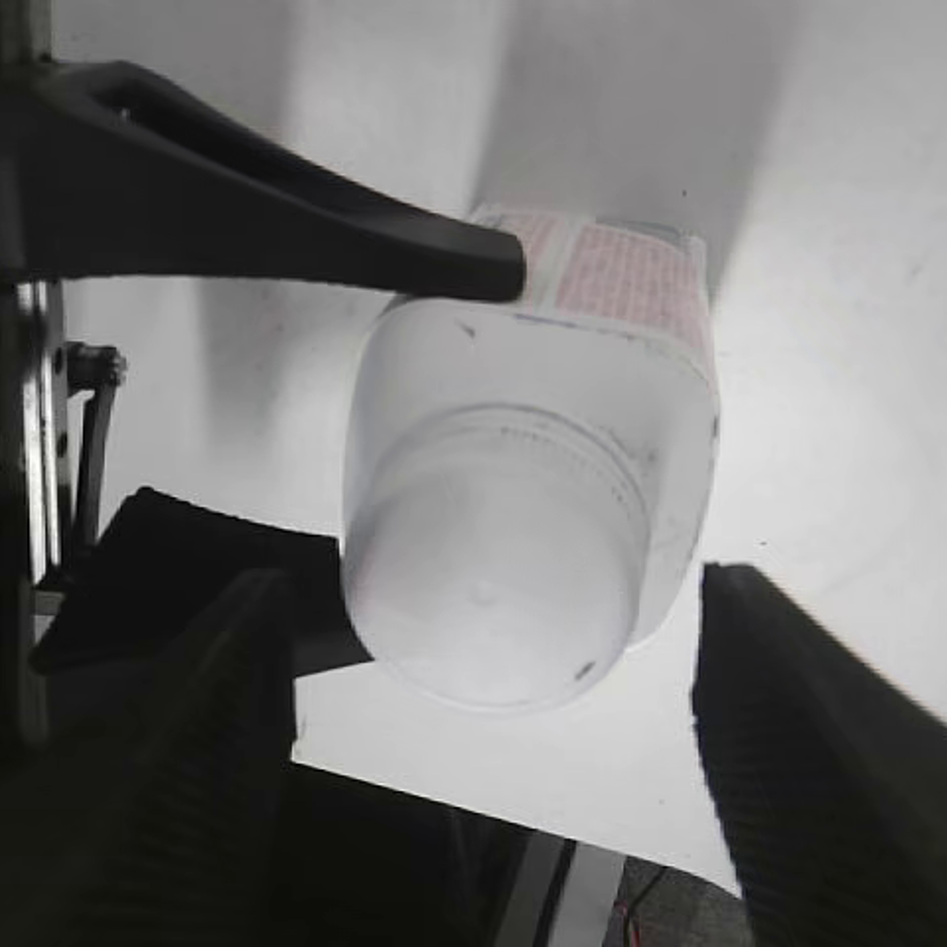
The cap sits 0.12 metres from the camera.
